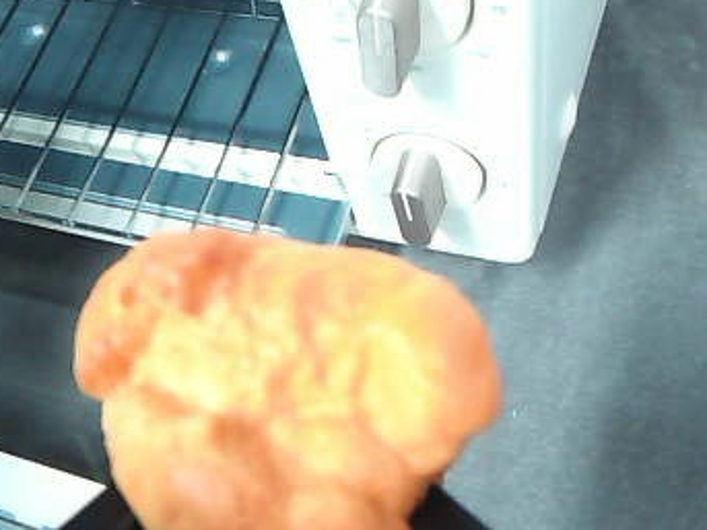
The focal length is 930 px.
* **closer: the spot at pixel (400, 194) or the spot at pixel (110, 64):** spot at pixel (400, 194)
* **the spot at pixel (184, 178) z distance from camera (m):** 0.385
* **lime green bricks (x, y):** No lime green bricks visible
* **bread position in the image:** (283, 405)
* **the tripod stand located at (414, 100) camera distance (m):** No tripod stand in view
